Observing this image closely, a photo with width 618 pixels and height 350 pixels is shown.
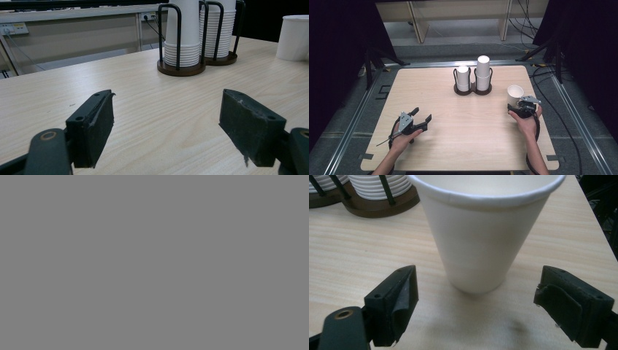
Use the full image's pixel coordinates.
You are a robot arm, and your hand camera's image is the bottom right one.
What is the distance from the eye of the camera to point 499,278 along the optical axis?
0.386ft

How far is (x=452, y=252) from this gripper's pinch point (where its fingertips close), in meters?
0.030

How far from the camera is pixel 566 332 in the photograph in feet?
0.242

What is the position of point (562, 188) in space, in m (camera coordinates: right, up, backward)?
(0.140, 0.104, -0.221)

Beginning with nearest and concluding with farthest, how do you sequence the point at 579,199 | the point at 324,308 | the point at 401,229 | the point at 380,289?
the point at 380,289 → the point at 324,308 → the point at 401,229 → the point at 579,199

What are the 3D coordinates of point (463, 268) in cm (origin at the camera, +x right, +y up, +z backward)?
(0.0, -0.4, -9.9)

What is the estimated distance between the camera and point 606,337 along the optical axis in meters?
0.061

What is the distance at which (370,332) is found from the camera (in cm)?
6.3

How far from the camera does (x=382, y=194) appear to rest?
194 mm

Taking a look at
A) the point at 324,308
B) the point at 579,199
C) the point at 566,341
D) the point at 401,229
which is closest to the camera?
the point at 566,341

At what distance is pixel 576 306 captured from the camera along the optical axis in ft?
0.218

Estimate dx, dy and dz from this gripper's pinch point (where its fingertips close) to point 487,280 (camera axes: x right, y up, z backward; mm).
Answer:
(8, -6, 2)

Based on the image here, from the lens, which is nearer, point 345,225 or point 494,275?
point 494,275

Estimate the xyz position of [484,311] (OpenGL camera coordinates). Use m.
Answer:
(0.016, -0.037, -0.120)

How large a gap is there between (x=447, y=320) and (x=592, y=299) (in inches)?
3.44

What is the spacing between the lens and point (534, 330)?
0.110m

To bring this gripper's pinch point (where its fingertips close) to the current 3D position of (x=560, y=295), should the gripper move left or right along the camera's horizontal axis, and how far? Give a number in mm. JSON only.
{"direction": "right", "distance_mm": 38}

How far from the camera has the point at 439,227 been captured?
76 millimetres

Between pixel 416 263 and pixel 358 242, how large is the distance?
0.077 m

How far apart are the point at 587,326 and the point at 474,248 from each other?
57 millimetres

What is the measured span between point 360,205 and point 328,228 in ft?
0.146

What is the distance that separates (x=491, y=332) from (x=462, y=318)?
0.075 ft

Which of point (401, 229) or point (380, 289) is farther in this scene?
point (401, 229)

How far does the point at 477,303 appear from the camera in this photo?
12.4 centimetres

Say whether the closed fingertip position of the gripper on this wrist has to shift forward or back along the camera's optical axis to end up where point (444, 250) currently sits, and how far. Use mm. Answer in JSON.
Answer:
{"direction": "back", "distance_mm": 19}

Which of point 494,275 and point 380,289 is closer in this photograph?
point 380,289

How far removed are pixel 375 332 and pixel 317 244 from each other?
16.9cm
